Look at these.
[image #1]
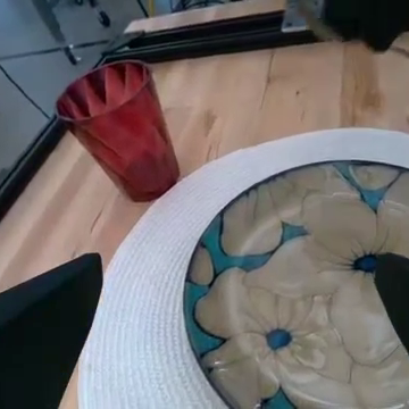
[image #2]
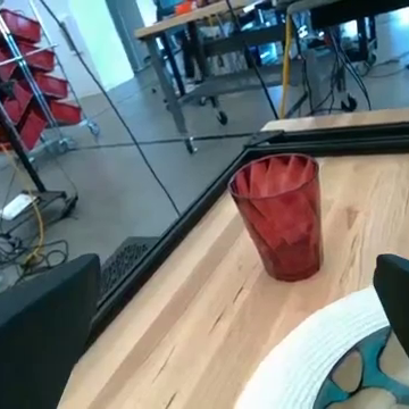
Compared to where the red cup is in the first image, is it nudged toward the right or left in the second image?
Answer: right
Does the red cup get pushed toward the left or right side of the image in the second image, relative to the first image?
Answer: right
